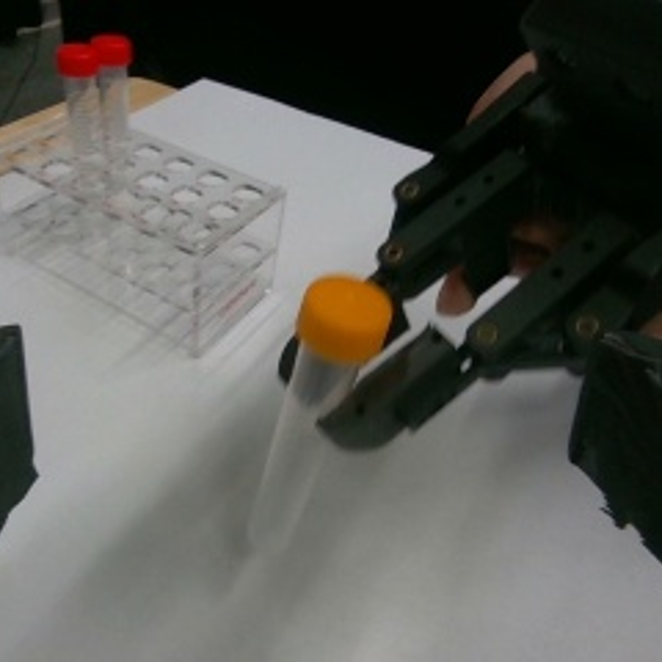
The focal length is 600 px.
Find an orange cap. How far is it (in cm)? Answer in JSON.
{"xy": [346, 313], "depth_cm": 13.8}
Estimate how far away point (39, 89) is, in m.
2.059
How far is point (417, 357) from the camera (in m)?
0.151
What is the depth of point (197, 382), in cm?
32.0
